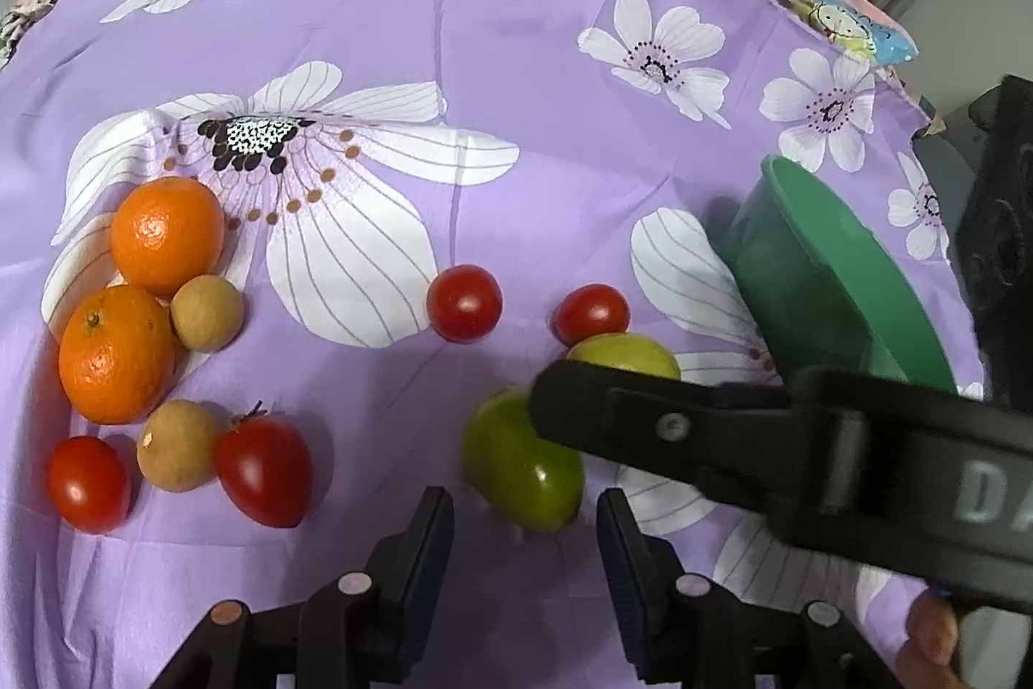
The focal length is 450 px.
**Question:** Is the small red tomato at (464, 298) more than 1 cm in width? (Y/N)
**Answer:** Y

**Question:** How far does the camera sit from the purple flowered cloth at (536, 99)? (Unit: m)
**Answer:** ~0.276 m

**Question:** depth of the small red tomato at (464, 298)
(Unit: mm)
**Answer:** ~147 mm

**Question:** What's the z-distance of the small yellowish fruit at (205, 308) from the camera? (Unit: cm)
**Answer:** ~10.9 cm

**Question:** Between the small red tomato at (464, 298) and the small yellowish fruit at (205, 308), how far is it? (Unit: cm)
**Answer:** ~8.7 cm

